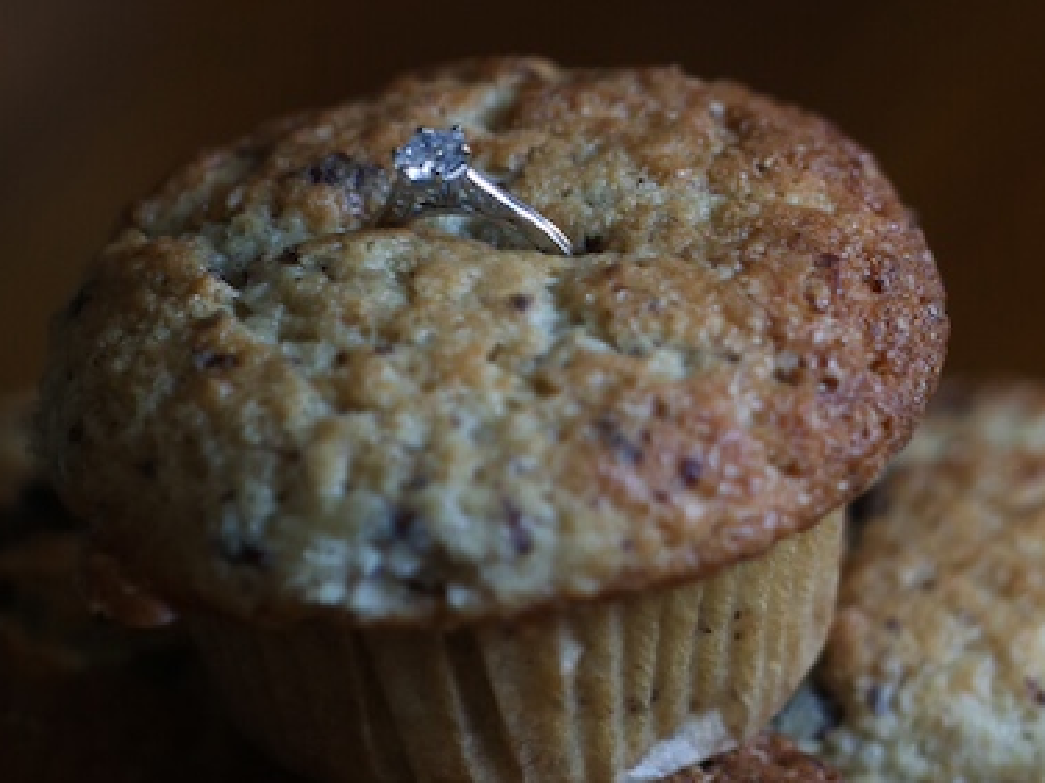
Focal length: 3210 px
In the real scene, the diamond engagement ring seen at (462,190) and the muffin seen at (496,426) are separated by 1.2 inches, point to point.
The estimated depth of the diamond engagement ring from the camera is 11.1 inches.
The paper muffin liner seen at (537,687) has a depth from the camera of 10.9 inches.
